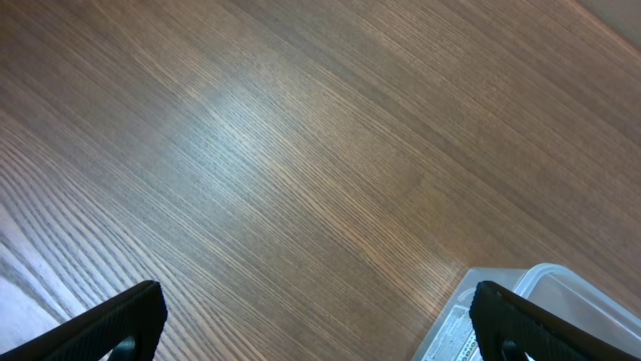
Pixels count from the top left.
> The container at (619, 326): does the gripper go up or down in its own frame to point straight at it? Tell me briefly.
It's down in the gripper's frame.
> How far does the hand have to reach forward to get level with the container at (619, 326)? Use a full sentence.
Depth-wise, along the approach, the container at (619, 326) lies in front of the fingers by 14.0 cm.
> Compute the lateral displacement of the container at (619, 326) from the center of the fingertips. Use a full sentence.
The lateral offset of the container at (619, 326) from the gripper fingertips is 27.8 cm right.
